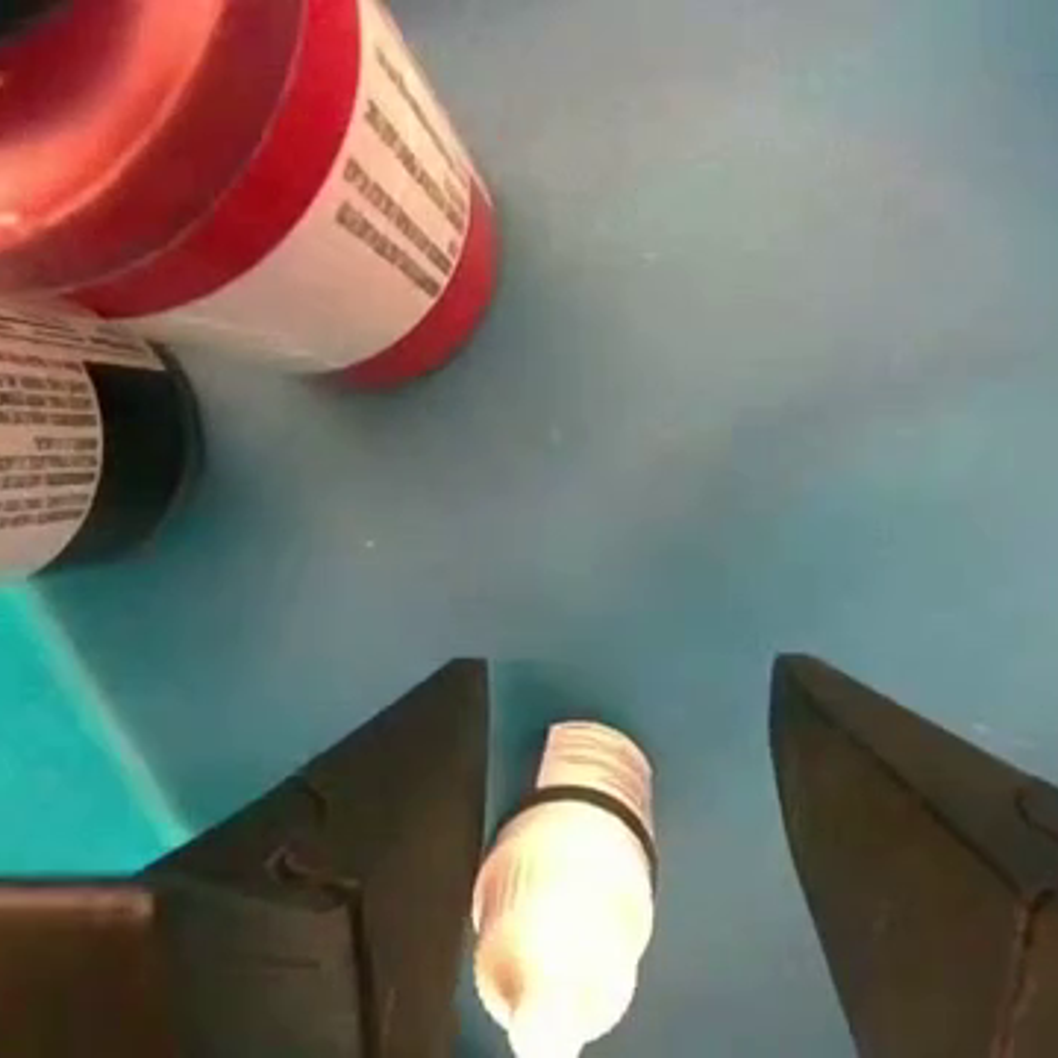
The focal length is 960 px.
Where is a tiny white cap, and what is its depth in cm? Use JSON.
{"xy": [565, 877], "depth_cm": 8.4}
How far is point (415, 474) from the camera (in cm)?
12.5
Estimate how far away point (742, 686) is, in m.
0.12
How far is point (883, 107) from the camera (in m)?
0.12
